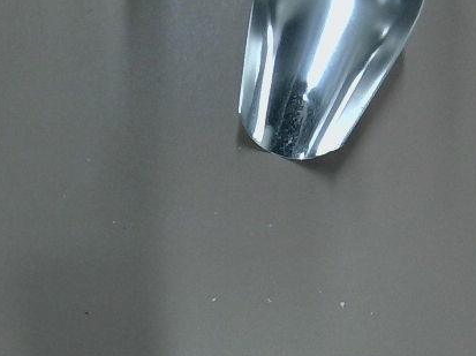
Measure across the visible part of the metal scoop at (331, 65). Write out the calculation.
Physical size ≈ 8.6 cm
Edge pixels: (246, 55), (386, 72)
Apparent size = √((386 - 246)² + (72 - 55)²) = 141 px
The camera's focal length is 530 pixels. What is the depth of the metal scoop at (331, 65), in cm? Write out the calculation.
Depth = focal length × physical size / apparent size = 530 × 8.6 / 141 = 32.3 cm
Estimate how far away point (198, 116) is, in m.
0.343
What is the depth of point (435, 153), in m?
0.341
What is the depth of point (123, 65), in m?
0.343
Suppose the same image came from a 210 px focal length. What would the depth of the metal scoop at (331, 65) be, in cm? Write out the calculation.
Depth = focal length × physical size / apparent size = 210 × 8.6 / 141 = 12.8 cm
